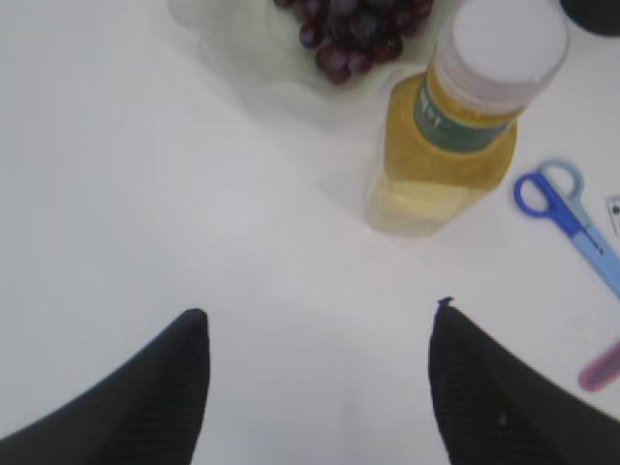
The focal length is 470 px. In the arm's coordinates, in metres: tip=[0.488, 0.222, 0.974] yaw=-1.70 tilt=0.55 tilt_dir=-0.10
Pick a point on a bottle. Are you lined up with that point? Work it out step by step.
Bottle: at (450, 126)
Where the gripper would land: (320, 319)
Gap right in the picture ~ 0.049 m
Gap up in the picture ~ 0.076 m
Picture right, in the arm's axes = (cos(yaw), sin(yaw)) = (cos(-1.70), sin(-1.70)) = (-0.129, -0.992)
Picture up, in the arm's axes = (-sin(yaw), cos(yaw)) = (0.992, -0.129)
Move = gap right * picture right + gap up * picture up = 0.049 * (-0.129, -0.992) + 0.076 * (0.992, -0.129) = (0.069, -0.058) m
Goal = tip + move = (0.488, 0.222) + (0.069, -0.058) = (0.557, 0.164) m
Length of the move = sqrt(0.069**2 + (-0.058)**2) = 0.090 m
Lined up (within 0.02 m)? 0.090 >= 0.02, so no
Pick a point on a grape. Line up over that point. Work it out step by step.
Grape: at (311, 33)
Where the gripper would land: (320, 319)
Gap right in the picture ~ -0.009 m
Gap up in the picture ~ 0.207 m
Picture right, in the arm's axes = (cos(yaw), sin(yaw)) = (cos(-1.70), sin(-1.70)) = (-0.129, -0.992)
Picture up, in the arm's axes = (-sin(yaw), cos(yaw)) = (0.992, -0.129)
Move = gap right * picture right + gap up * picture up = -0.009 * (-0.129, -0.992) + 0.207 * (0.992, -0.129) = (0.207, -0.018) m
Goal = tip + move = (0.488, 0.222) + (0.207, -0.018) = (0.695, 0.204) m
Length of the move = sqrt(0.207**2 + (-0.018)**2) = 0.208 m
Already lined up (within 0.02 m)? 0.208 >= 0.02, so no
